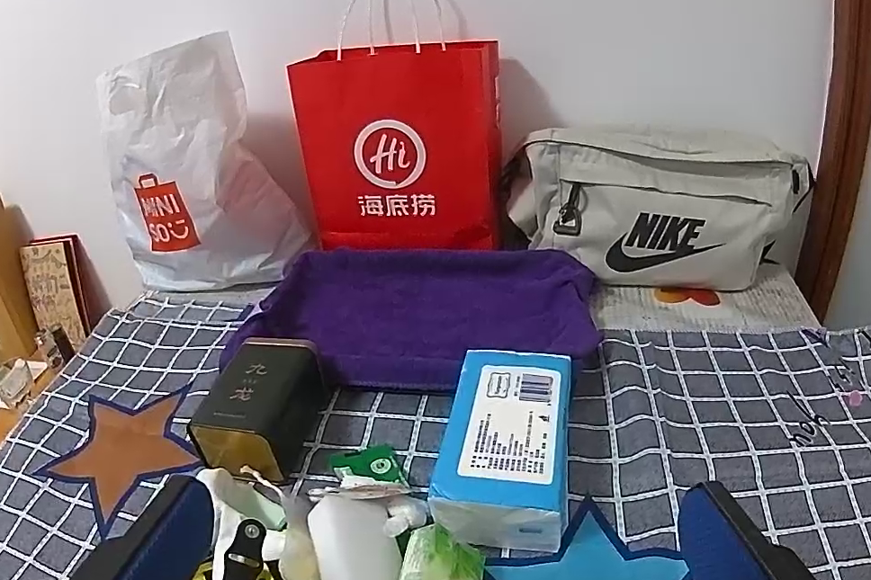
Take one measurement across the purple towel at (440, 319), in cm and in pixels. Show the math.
True span ≈ 35.6 cm
Edge pixels: (249, 318), (592, 321)
Span in the image = sqrt((592 - 249)^2 + (321 - 318)^2) = 343 px
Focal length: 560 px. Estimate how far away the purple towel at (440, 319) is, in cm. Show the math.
Depth = focal length * true span / span in the image = 560 * 35.6 / 343 = 58.1 cm
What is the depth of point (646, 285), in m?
0.64
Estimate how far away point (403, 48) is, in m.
0.64
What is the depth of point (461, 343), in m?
0.57
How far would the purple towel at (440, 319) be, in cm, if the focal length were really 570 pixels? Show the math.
Depth = focal length * true span / span in the image = 570 * 35.6 / 343 = 59.2 cm
